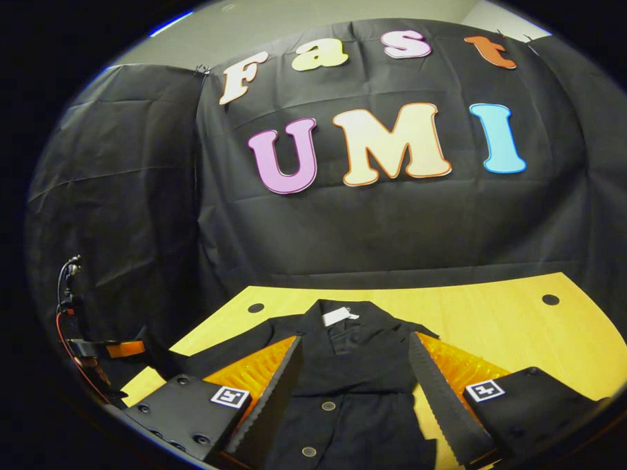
(1) From where this photo was taken, how far away is the spot at pixel (339, 324), in inches? Roughly is fine. Just the number.
Solution: 20
(2) From where this photo was taken, how far away is the spot at pixel (514, 259), in inches? Roughly is fine. Just the number.
Solution: 23
(3) From where this photo was taken, how far away is the spot at pixel (285, 138), in inches? Roughly is fine. Just the number.
Solution: 32
(4) From where this photo was taken, how far away is the spot at pixel (376, 246), in inches? Roughly is fine. Just the number.
Solution: 31
(5) From where this photo was taken, how far away is the spot at pixel (414, 158), in inches? Roughly is fine. Just the number.
Solution: 26
(6) From where this photo was taken, how far away is the spot at pixel (442, 218), in inches? Roughly is fine. Just the number.
Solution: 27
(7) Report the depth value at the spot at pixel (394, 129). Report lengths in inches. Roughly is fine. Just the number.
Solution: 26
